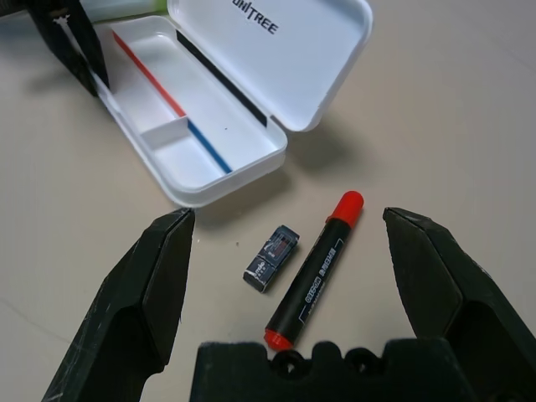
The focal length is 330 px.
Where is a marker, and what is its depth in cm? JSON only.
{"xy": [286, 326], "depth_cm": 18.2}
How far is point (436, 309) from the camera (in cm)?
8.5
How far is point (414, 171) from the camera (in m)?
0.278
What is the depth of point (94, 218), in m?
0.220
